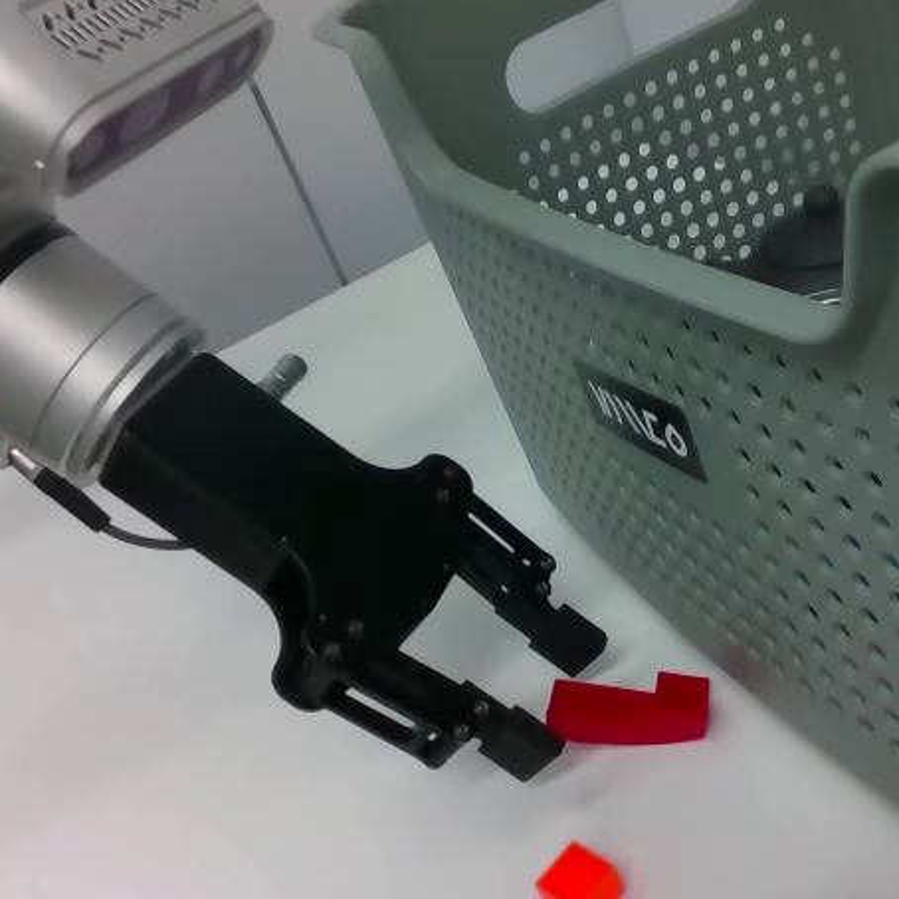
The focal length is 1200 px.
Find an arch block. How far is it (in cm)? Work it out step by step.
Location: (628, 709)
Endpoints: (547, 708), (709, 708)
Size in pixels = 709 - 547 = 162 px
Physical size: about 4.8 cm
Distance = focal length * physical size / size in pixels = 1200 * 4.8 / 162 = 35.6 cm
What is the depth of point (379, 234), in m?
0.851
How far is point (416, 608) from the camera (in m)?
0.320
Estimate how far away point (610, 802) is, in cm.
34.0
